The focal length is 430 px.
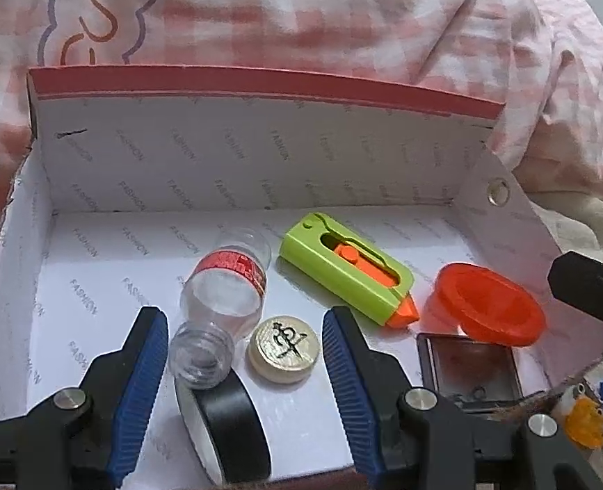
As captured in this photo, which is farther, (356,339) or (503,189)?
(503,189)

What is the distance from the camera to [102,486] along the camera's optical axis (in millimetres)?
64

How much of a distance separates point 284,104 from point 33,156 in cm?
12.7

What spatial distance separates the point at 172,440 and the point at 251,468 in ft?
0.163

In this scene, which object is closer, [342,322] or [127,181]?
[342,322]

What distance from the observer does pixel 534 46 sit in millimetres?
297

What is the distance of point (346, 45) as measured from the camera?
23.6 cm

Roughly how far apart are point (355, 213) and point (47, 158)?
0.616 ft

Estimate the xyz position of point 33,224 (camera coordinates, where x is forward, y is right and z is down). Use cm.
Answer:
(17.3, -12.6, -0.7)

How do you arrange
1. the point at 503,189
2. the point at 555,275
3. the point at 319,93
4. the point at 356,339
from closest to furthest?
1. the point at 356,339
2. the point at 555,275
3. the point at 319,93
4. the point at 503,189

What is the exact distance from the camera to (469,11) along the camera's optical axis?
263 mm

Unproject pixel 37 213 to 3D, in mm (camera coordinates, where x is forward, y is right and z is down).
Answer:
(181, -129, -14)

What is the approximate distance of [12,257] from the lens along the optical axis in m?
0.143

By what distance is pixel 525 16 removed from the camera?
0.288 m

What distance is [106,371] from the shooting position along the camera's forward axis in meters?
0.086

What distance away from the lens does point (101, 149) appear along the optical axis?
193mm

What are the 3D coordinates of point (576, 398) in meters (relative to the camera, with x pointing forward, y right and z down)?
(0.202, 0.164, 0.093)

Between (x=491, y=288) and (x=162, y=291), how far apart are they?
0.184 metres

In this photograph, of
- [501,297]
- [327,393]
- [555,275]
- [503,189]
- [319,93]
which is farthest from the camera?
[503,189]

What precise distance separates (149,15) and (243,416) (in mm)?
205

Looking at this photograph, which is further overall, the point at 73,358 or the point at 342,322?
the point at 73,358

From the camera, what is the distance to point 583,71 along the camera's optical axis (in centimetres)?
31.2

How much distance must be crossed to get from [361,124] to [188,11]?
0.115 meters
